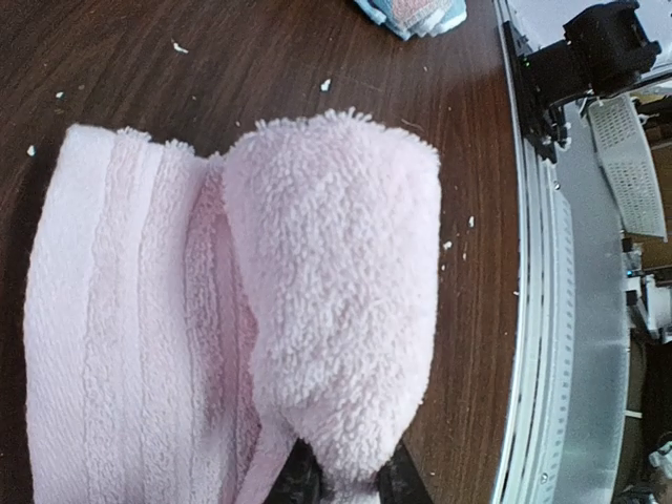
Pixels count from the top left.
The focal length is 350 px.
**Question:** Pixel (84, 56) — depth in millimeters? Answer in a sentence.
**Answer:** The depth is 85 mm.

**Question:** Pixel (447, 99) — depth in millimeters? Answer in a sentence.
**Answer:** The depth is 214 mm.

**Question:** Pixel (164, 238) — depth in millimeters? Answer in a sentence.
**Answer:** The depth is 86 mm.

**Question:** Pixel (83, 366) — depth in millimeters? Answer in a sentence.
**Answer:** The depth is 67 mm.

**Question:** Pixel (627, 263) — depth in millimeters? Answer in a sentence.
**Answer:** The depth is 573 mm.

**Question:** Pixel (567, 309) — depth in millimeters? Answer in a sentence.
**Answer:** The depth is 288 mm.

